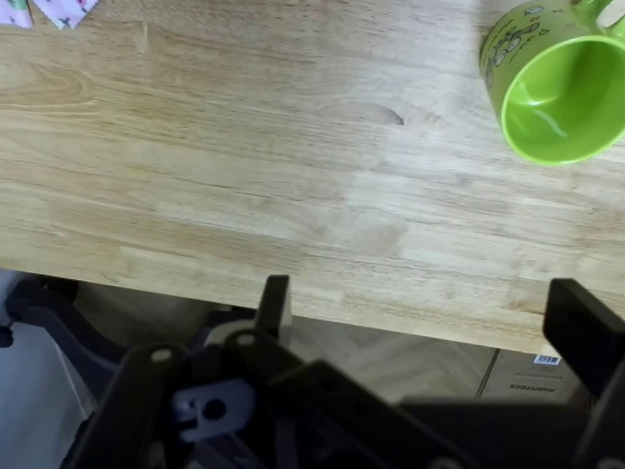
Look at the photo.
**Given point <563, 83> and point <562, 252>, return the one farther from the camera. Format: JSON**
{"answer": "point <562, 252>"}

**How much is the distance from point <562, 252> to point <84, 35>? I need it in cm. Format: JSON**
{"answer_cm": 49.2}

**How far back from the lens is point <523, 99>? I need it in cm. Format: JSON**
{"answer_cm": 37.7}

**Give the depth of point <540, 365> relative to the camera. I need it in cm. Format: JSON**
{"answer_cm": 161.0}

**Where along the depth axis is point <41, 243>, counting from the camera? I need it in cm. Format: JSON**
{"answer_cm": 57.4}

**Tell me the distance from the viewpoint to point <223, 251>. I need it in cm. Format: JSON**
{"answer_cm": 54.6}

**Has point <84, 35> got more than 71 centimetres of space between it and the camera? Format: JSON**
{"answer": false}

